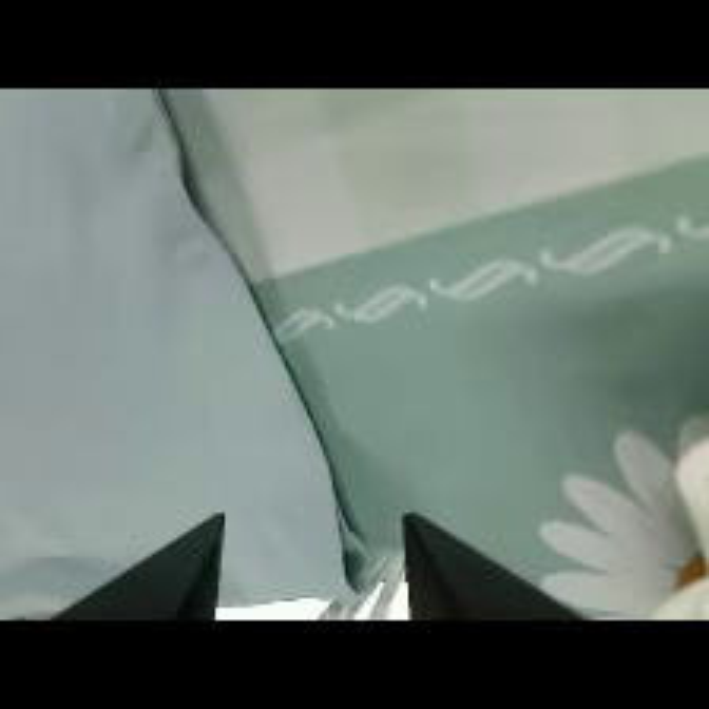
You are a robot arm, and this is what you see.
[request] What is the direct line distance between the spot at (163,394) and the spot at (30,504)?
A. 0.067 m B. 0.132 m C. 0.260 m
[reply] B
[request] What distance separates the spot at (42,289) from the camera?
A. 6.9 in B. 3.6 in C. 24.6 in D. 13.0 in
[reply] D
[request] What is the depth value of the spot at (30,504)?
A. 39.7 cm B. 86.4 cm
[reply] A
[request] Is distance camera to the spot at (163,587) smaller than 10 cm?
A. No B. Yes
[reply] A
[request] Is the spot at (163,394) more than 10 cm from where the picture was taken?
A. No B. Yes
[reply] B
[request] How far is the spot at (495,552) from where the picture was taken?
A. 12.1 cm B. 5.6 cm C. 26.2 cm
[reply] C
